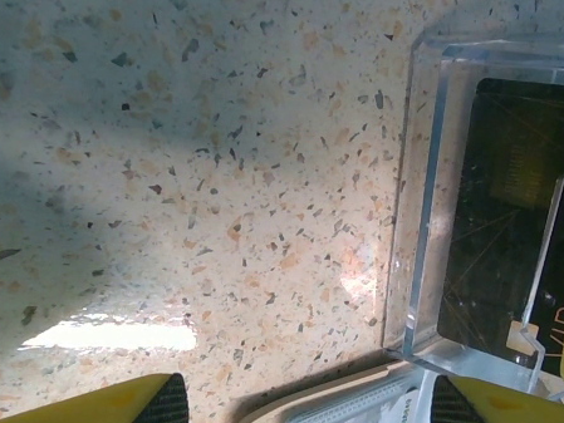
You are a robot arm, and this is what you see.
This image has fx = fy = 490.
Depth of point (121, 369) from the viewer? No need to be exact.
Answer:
12 centimetres
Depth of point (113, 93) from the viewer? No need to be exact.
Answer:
9 centimetres
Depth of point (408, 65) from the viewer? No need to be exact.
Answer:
13 centimetres
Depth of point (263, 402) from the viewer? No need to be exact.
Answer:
15 centimetres
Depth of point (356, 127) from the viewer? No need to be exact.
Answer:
13 centimetres
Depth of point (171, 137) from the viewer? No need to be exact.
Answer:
10 centimetres
